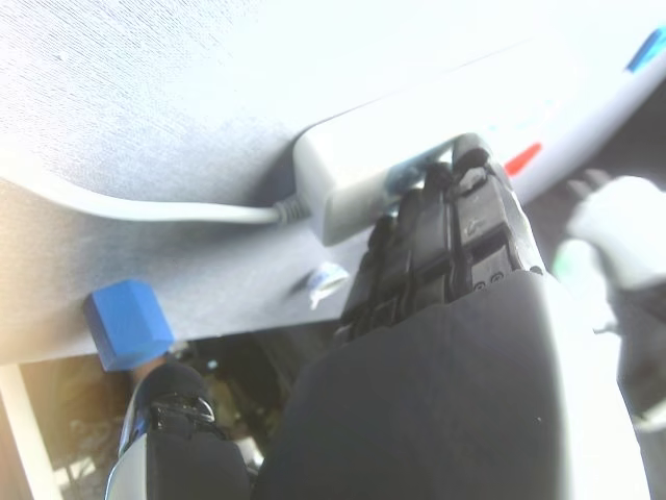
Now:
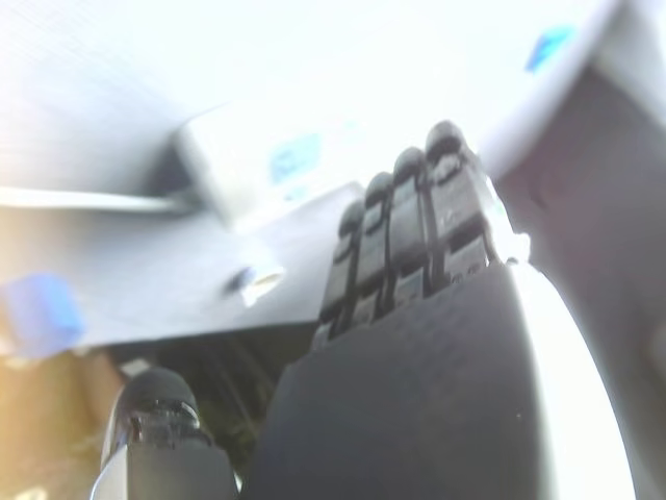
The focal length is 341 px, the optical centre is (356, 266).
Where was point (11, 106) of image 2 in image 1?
[142, 111]
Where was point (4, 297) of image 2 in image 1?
[97, 305]
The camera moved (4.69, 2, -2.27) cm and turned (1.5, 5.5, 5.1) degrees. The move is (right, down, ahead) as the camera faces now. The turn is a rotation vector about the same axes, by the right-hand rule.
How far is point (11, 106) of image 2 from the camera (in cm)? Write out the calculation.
In image 1: (142, 111)
Lens distortion: too large to triangulate
Depth by eye ≈ 12.0 cm
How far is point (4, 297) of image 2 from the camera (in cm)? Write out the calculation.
In image 1: (97, 305)
Lens distortion: too large to triangulate
Depth by eye ≈ 18.2 cm
